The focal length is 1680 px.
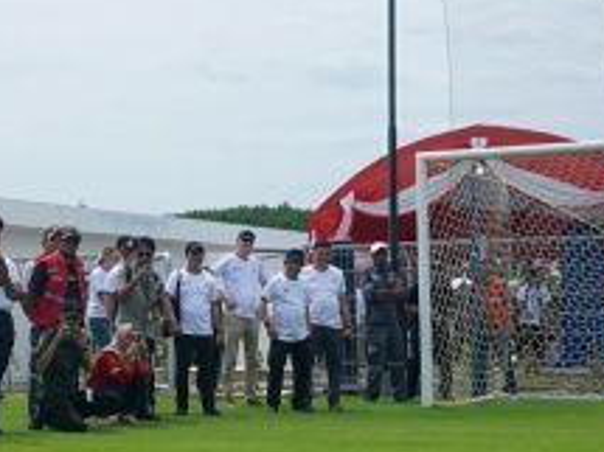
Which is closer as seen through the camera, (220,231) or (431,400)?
(431,400)

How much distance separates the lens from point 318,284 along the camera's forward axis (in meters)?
19.6

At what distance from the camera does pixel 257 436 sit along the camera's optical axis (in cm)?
1441

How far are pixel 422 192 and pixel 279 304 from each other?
2281mm

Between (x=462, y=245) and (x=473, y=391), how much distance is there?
6.00 ft

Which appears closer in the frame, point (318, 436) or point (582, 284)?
point (318, 436)

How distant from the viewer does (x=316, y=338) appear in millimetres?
19754

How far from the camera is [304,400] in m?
19.2

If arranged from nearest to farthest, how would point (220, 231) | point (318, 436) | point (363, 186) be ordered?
1. point (318, 436)
2. point (363, 186)
3. point (220, 231)

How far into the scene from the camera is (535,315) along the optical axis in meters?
21.2

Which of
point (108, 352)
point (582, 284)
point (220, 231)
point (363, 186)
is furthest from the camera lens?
point (220, 231)

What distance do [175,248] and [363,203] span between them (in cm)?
1736

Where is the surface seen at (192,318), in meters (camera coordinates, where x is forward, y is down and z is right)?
(18.94, 1.04, -1.24)

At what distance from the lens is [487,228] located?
21.3m

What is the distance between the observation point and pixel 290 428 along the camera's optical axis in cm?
1566

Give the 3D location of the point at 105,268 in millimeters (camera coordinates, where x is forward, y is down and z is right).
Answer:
(19575, 496, -2300)

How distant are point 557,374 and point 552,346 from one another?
349mm

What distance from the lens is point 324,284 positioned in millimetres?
19681

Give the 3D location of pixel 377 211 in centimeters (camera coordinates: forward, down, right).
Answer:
(2953, -25, 131)

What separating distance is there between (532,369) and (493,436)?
700cm

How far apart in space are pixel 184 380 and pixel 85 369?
89.4 inches

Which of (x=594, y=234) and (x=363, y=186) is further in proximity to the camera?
(x=363, y=186)

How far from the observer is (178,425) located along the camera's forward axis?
54.4ft
